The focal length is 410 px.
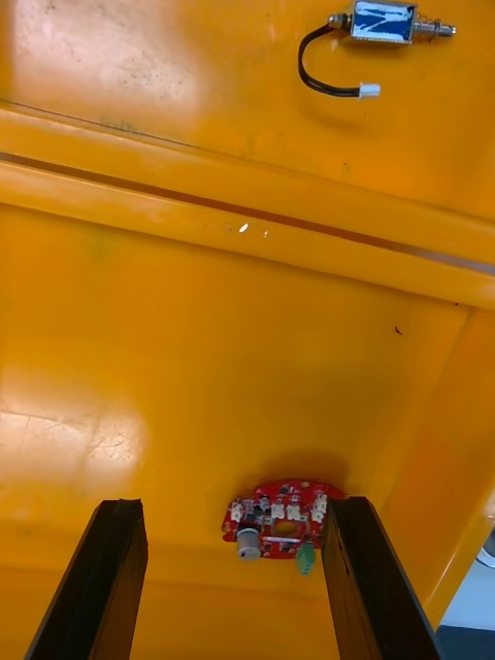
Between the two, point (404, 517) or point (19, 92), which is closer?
point (19, 92)

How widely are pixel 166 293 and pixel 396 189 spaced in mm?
140

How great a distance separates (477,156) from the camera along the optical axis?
0.22 m

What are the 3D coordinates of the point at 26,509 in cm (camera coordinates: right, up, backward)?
(-14.6, -13.2, -27.8)

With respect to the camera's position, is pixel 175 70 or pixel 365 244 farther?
pixel 175 70

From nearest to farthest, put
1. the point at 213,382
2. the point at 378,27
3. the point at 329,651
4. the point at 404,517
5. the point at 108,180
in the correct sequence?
the point at 108,180
the point at 378,27
the point at 213,382
the point at 404,517
the point at 329,651

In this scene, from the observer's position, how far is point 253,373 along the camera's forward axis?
0.25m

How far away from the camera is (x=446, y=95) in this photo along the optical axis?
0.21 meters

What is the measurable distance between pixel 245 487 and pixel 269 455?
3.1 cm

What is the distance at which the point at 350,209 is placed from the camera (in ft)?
0.52

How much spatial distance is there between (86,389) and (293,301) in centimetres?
13.7

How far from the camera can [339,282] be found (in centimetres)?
23.6

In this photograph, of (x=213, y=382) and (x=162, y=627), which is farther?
(x=162, y=627)

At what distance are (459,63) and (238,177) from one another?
0.469 ft

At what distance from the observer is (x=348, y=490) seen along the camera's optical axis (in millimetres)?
290

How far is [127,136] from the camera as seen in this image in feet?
0.48

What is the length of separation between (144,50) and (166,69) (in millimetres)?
13

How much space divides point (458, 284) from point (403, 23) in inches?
4.81

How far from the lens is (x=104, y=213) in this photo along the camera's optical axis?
154 mm

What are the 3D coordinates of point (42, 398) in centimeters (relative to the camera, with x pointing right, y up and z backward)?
(-12.1, -4.9, -24.9)

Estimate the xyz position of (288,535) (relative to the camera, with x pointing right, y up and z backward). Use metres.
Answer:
(0.037, -0.157, -0.293)

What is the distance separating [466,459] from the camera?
0.23m

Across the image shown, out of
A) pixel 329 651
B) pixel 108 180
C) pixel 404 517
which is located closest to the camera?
pixel 108 180
